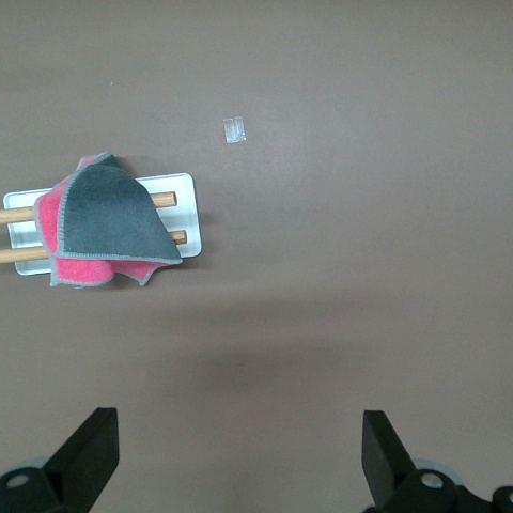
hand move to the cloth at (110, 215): left 14 cm, then up 9 cm, then forward 23 cm
